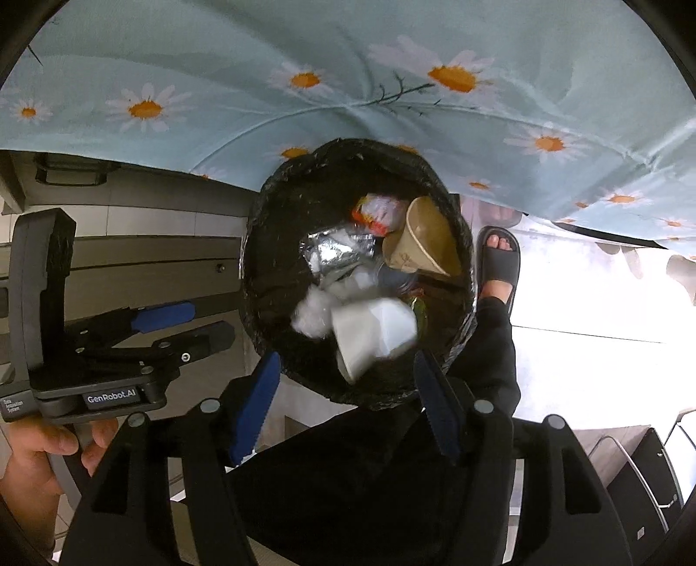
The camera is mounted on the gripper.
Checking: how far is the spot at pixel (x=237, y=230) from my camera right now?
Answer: 90.0 centimetres
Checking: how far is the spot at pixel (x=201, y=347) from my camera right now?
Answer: 13.4 centimetres
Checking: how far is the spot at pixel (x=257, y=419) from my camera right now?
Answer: 8.5 centimetres
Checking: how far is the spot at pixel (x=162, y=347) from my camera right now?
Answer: 11.6 centimetres
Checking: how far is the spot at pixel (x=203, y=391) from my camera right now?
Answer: 84.8 centimetres
